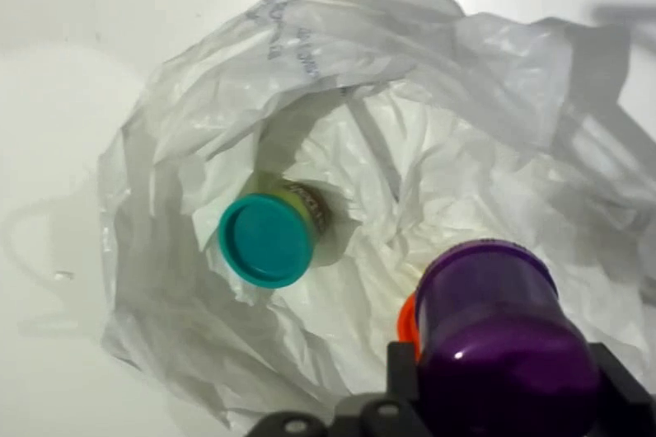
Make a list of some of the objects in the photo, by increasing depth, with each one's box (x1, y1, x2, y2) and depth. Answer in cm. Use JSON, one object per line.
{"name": "teal lid container", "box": [218, 181, 326, 289], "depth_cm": 31.4}
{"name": "orange lid", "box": [396, 293, 420, 359], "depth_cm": 31.6}

